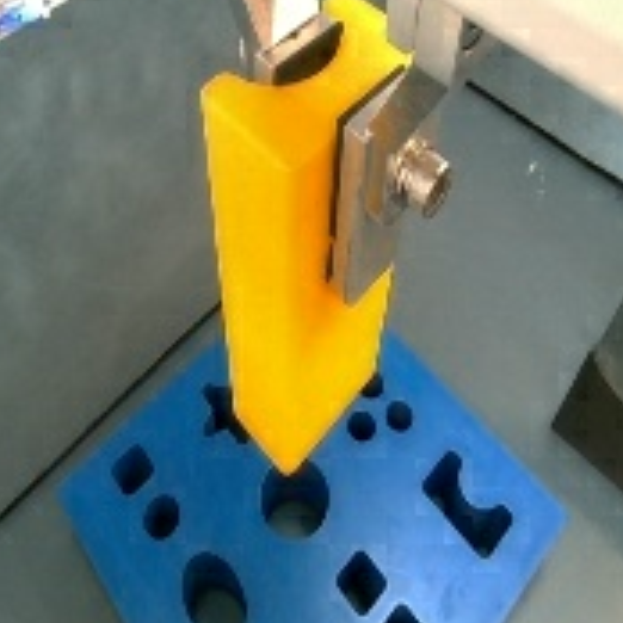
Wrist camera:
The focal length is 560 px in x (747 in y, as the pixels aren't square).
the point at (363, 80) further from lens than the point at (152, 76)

nope

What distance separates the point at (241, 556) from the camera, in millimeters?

328 mm

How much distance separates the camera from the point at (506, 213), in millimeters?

550 mm

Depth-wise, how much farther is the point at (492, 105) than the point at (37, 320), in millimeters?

251 mm

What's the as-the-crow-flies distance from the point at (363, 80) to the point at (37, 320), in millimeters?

324 mm

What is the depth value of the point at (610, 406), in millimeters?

385 mm

